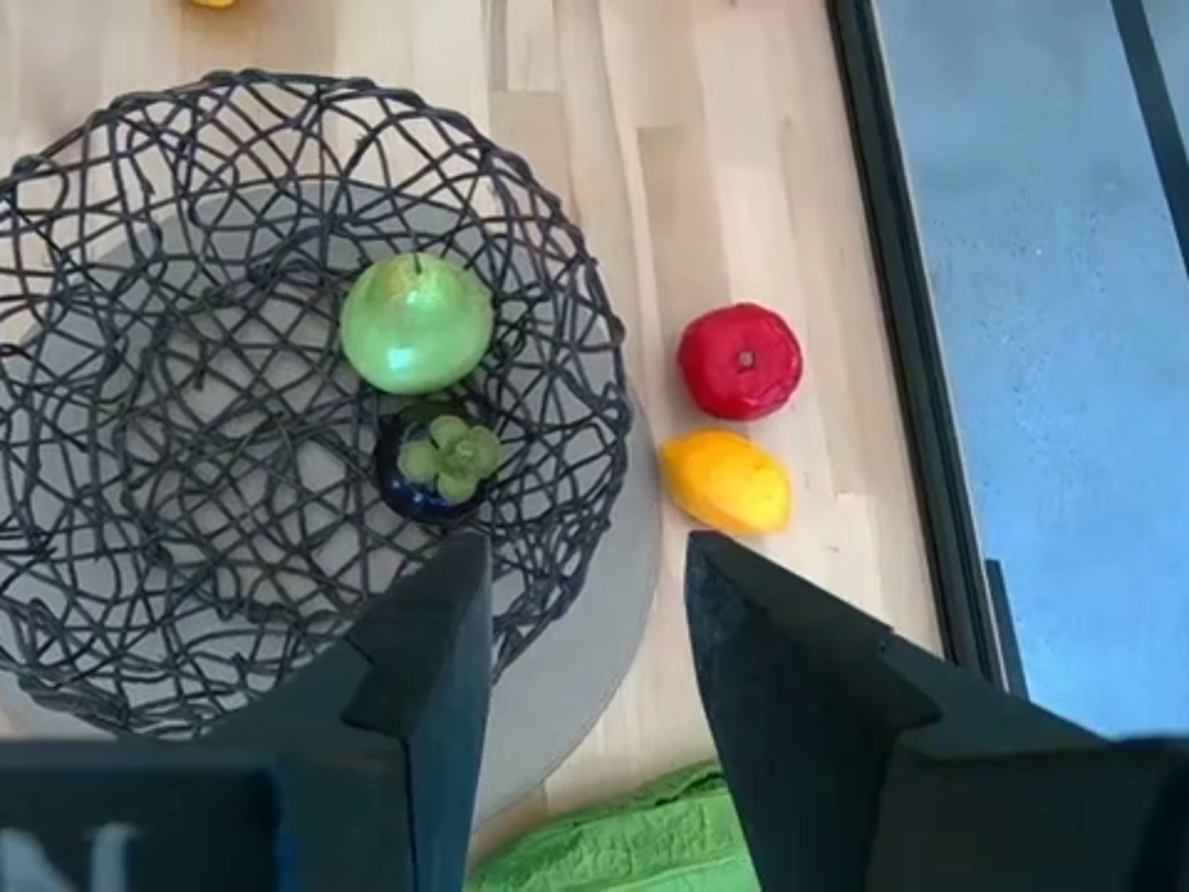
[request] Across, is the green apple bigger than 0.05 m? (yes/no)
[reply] yes
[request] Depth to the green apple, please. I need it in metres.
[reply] roughly 0.380 m
